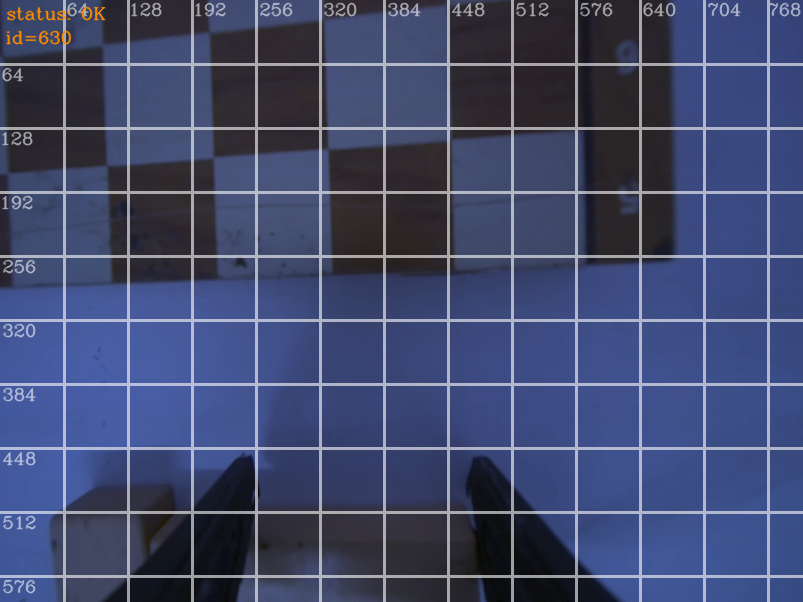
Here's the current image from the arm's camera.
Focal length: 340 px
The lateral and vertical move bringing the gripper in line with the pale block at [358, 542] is 0 centimetres left and 1 centimetre down.
